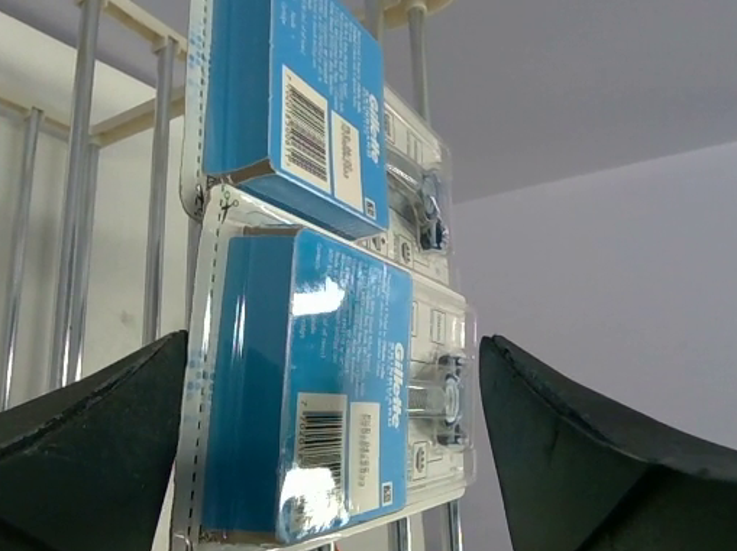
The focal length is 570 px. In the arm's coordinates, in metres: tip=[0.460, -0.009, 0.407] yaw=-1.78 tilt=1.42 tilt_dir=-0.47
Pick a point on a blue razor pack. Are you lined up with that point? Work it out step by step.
Blue razor pack: pixel (294, 106)
Spot straight below the gripper: (314, 347)
Gap right in the image ≈ -0.012 m
Gap up in the image ≈ 0.072 m
Image right, in the arm's axes = (cos(yaw), sin(yaw)) = (cos(-1.78), sin(-1.78)) = (-0.208, -0.978)
Image up, in the arm's axes = (-sin(yaw), cos(yaw)) = (0.978, -0.208)
Move = gap right × image right + gap up × image up = -0.012 × (-0.208, -0.978) + 0.072 × (0.978, -0.208) = (0.073, -0.003) m
Goal = tip + move = (0.460, -0.009) + (0.073, -0.003) = (0.533, -0.012) m
Length of the move = √(0.073² + (-0.003)²) = 0.073 m
Lined up (within 0.02 m)? 0.073 ≥ 0.02, so no
